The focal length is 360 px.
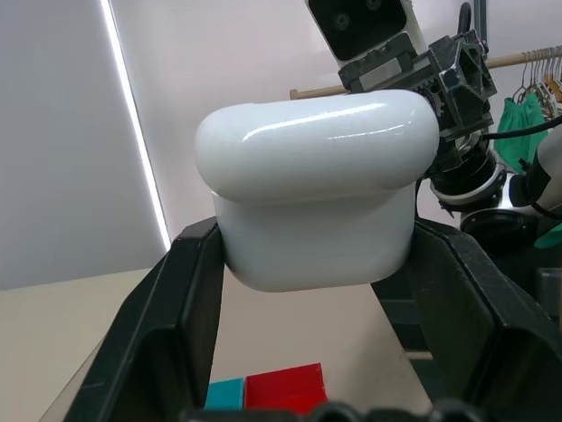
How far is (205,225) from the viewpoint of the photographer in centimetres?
9.5

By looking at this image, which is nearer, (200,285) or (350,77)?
(200,285)

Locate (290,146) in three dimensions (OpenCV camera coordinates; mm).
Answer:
(2, -13, 71)

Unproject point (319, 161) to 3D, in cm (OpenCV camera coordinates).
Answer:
(0.8, -1.0, 7.2)

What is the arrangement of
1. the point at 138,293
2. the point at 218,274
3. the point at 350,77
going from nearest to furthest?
the point at 138,293
the point at 218,274
the point at 350,77

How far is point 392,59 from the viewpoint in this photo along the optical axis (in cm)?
16.4

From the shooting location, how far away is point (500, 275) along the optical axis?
6.7 cm

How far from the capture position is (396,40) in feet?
0.536

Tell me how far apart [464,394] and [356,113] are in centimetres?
5.9

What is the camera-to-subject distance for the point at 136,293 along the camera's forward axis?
0.217 ft

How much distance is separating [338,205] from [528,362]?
46 mm

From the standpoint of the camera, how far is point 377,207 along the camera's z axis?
3.32 inches

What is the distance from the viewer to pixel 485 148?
0.297 m

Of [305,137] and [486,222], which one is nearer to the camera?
[305,137]

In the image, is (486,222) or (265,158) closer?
(265,158)

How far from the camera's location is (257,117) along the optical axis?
75mm

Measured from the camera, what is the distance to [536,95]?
0.887 meters

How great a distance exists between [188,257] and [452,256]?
56 millimetres

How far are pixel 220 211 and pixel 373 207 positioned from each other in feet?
0.122

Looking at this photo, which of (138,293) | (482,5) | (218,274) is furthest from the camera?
(482,5)

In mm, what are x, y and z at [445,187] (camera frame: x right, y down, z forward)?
(150, -21, 324)

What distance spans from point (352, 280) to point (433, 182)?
0.271 metres
